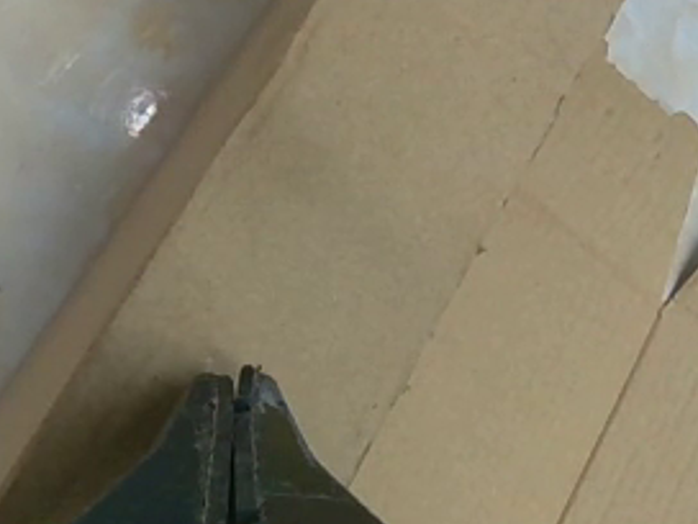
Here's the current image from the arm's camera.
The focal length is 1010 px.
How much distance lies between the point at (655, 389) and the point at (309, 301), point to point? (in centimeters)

~16.3 centimeters

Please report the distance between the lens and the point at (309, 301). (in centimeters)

~15.8 centimeters

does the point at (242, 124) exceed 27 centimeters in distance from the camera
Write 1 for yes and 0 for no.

0

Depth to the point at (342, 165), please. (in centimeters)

~16.2 centimeters

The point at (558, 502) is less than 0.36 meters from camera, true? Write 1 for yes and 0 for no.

1

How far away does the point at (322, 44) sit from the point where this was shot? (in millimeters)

~159 millimeters

